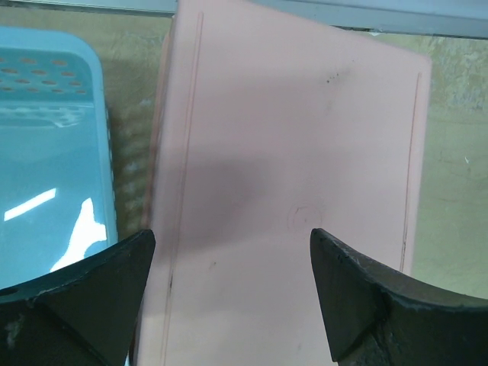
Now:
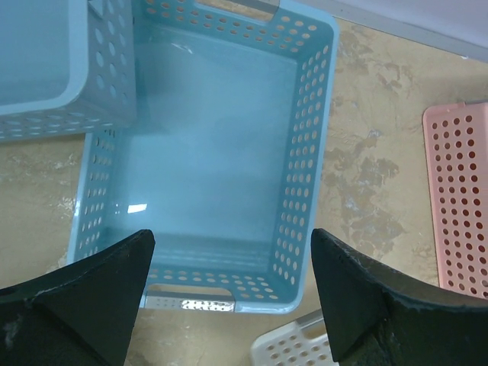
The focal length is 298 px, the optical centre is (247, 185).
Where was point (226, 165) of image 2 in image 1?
hidden
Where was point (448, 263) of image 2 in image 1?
hidden
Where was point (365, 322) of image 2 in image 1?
on the gripper
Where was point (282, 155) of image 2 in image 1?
hidden
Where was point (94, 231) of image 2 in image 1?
out of view
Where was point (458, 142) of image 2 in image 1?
hidden
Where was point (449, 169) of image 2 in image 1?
hidden
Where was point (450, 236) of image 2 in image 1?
hidden
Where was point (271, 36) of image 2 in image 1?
[19, 85]
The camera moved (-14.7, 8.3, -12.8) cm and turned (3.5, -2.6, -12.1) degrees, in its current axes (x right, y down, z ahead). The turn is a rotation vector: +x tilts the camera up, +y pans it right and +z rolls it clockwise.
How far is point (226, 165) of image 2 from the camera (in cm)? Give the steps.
In image 1: hidden, so can't triangulate
Depth ≈ 34.9 cm
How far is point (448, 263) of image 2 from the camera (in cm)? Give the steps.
In image 1: hidden, so can't triangulate
Depth ≈ 41.9 cm
